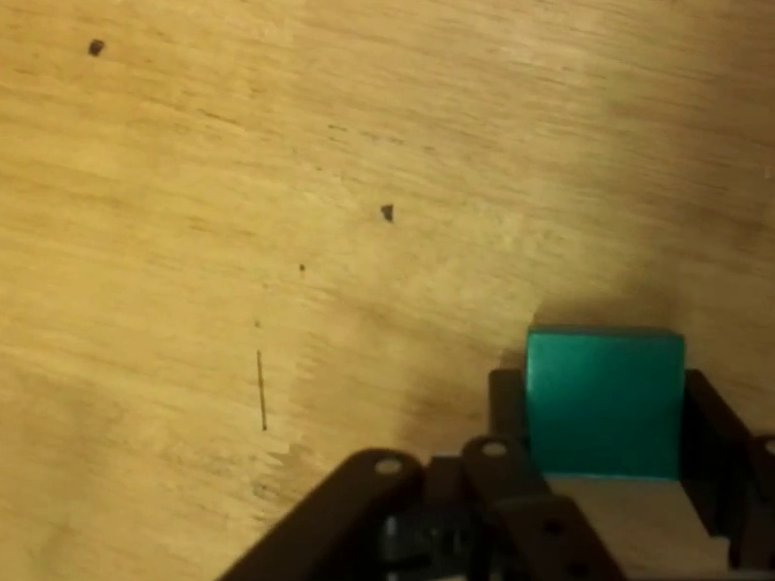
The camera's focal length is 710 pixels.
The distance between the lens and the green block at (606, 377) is 15 cm.
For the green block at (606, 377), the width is 3 cm.
